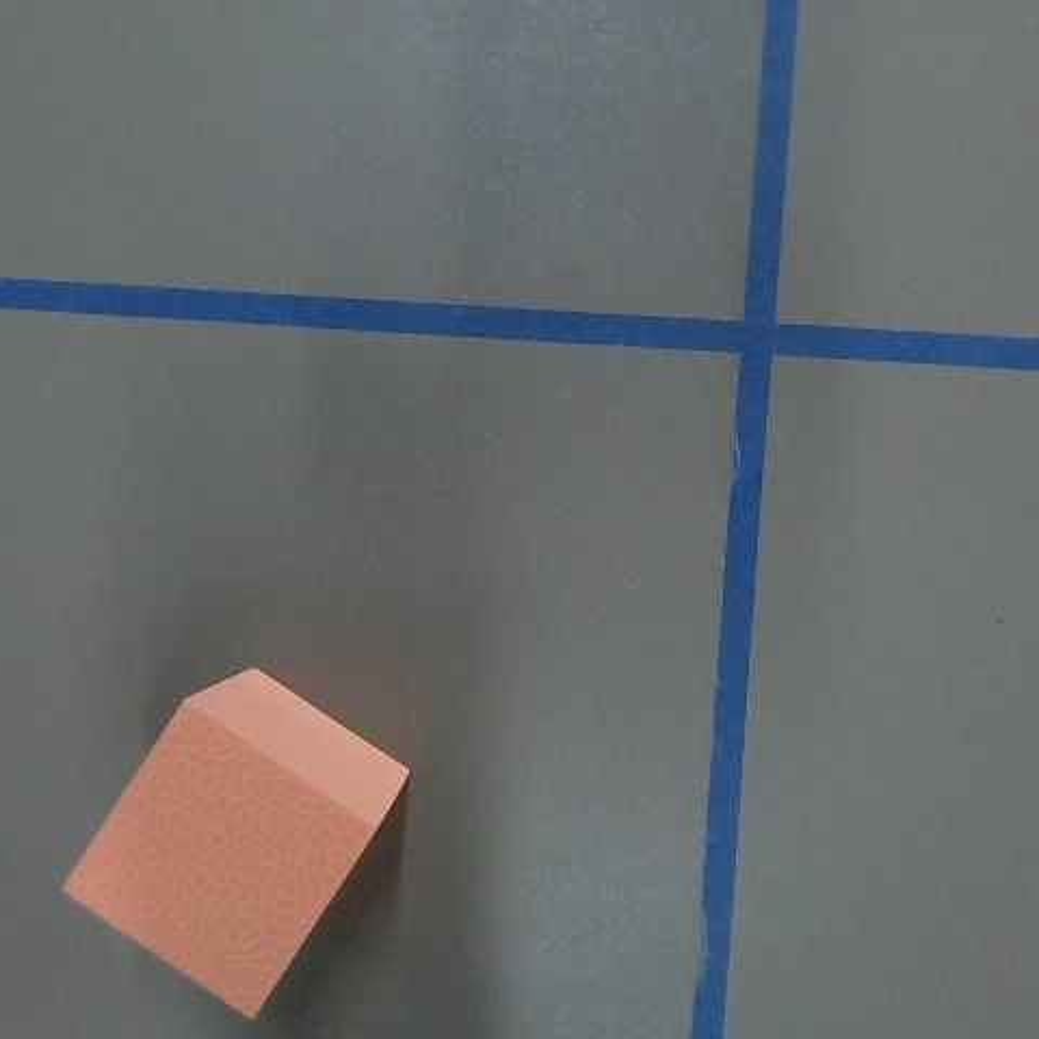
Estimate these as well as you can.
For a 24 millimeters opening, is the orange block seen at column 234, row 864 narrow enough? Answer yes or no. no
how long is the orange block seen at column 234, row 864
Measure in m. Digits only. 0.084
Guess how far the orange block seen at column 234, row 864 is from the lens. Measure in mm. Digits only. 251
